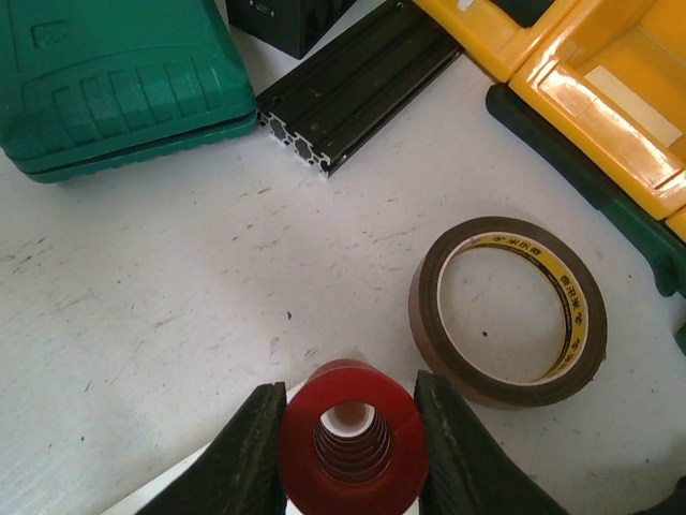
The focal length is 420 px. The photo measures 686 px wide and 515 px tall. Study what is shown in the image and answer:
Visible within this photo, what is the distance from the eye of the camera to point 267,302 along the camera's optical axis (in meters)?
0.209

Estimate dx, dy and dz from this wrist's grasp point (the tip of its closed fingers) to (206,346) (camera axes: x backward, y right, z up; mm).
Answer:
(-102, -64, -10)

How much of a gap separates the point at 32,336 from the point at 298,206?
14.1cm

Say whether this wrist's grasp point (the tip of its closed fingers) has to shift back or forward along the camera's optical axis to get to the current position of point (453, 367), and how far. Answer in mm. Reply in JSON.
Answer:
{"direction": "forward", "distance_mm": 94}

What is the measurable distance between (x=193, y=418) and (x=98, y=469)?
41mm

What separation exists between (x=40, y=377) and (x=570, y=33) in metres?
0.323

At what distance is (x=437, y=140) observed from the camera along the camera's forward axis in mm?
264

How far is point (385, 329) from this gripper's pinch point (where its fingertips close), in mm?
118

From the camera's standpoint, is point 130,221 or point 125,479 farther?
point 130,221

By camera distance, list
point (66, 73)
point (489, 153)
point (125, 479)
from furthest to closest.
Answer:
point (489, 153) > point (66, 73) > point (125, 479)

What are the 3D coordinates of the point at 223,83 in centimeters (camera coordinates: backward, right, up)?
(-21.0, -5.9, 8.7)

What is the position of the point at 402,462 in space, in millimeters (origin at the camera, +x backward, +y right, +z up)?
(-81, 12, -40)

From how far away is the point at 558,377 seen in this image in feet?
0.646

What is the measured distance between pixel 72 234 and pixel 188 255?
0.195 feet

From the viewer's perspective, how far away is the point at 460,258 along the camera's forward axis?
23.3 cm

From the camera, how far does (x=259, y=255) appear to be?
0.218 metres

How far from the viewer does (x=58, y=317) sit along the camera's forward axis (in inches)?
7.61

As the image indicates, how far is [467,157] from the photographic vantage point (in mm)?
261

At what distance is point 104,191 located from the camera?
221mm

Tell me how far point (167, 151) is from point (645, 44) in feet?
1.193

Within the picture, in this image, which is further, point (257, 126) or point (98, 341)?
point (257, 126)

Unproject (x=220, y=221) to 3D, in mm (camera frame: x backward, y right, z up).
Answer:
(-223, -64, 18)

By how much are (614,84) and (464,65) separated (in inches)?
4.39

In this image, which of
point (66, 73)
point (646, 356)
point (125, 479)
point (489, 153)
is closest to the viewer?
point (125, 479)

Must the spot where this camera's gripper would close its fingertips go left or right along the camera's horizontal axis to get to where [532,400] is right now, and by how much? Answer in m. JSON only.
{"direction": "right", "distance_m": 0.087}

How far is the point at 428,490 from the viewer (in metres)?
0.081

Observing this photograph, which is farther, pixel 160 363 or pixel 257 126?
pixel 257 126
